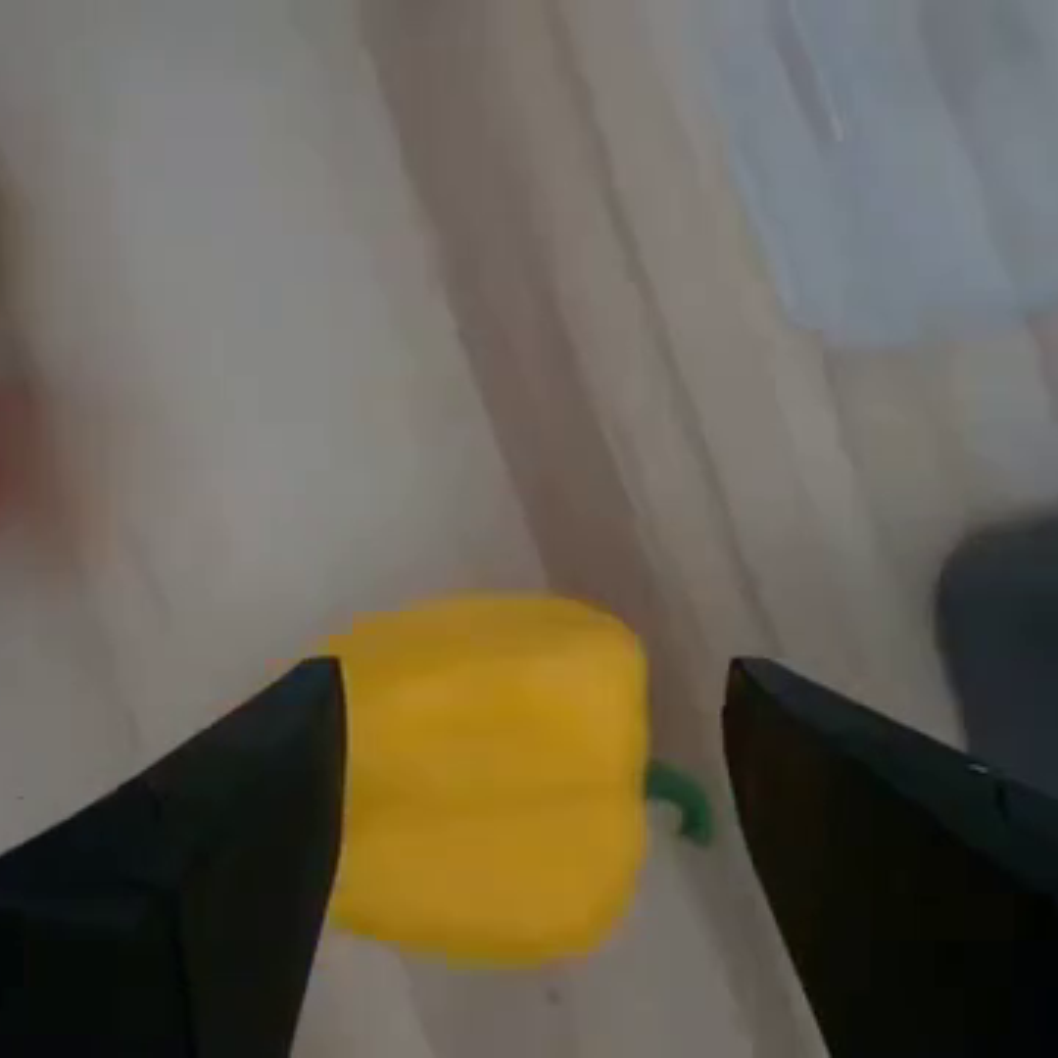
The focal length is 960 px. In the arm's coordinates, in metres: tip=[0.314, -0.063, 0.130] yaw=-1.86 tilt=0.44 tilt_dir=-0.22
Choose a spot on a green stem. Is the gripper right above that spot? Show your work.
Green stem: at (671, 789)
Where the gripper would land: (527, 663)
Gap right in the picture ≈ 0.039 m
Gap up in the picture ≈ -0.037 m
Picture right, in the arm's axes = (cos(yaw), sin(yaw)) = (cos(-1.86), sin(-1.86)) = (-0.285, -0.958)
Picture up, in the arm's axes = (-sin(yaw), cos(yaw)) = (0.958, -0.285)
Move = gap right × picture right + gap up × picture up = 0.039 × (-0.285, -0.958) + (-0.037) × (0.958, -0.285) = (-0.047, -0.027) m
Goal = tip + move = (0.314, -0.063) + (-0.047, -0.027) = (0.267, -0.090) m
Length of the move = √((-0.047)² + (-0.027)²) = 0.054 m
Lined up (within 0.02 m)? 0.054 ≥ 0.02, so no
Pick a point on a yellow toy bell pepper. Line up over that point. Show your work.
Yellow toy bell pepper: at (495, 686)
Where the gripper would land: (527, 663)
Gap right in the picture ≈ -0.006 m
Gap up in the picture ≈ -0.005 m
Picture right, in the arm's axes = (cos(yaw), sin(yaw)) = (cos(-1.86), sin(-1.86)) = (-0.285, -0.958)
Picture up, in the arm's axes = (-sin(yaw), cos(yaw)) = (0.958, -0.285)
Move = gap right × picture right + gap up × picture up = -0.006 × (-0.285, -0.958) + (-0.005) × (0.958, -0.285) = (-0.003, 0.007) m
Goal = tip + move = (0.314, -0.063) + (-0.003, 0.007) = (0.311, -0.056) m
Length of the move = √((-0.003)² + 0.007²) = 0.008 m
Lined up to begin with (within 0.02 m)? 0.008 < 0.02, so yes
